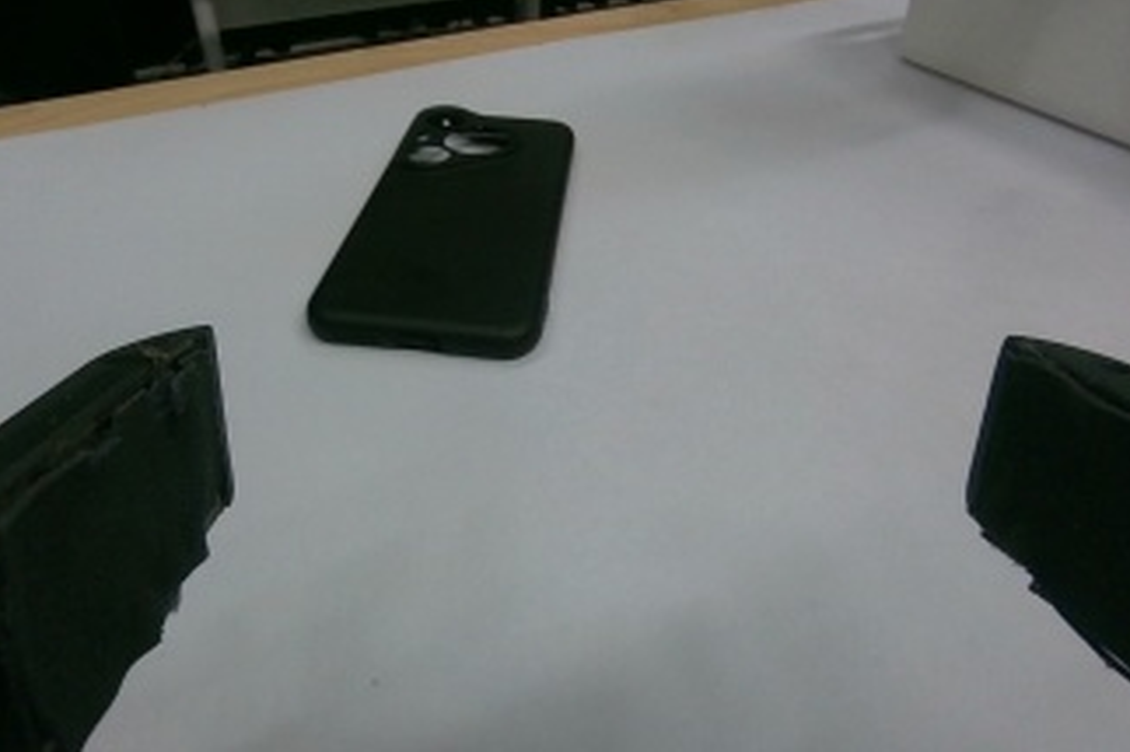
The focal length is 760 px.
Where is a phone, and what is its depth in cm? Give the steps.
Position in the image: (446, 232)
Endpoints: (356, 218), (554, 248)
Size in the image = √((554 − 356)² + (248 − 218)²) = 200 px
Physical size ≈ 7.6 cm
Depth = focal length × physical size ÷ size in the image = 760 × 7.6 ÷ 200 = 28.9 cm
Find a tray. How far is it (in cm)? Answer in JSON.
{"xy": [1100, 54], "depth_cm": 36.7}
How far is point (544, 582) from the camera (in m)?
0.182
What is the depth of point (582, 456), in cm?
21.3
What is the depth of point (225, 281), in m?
0.273
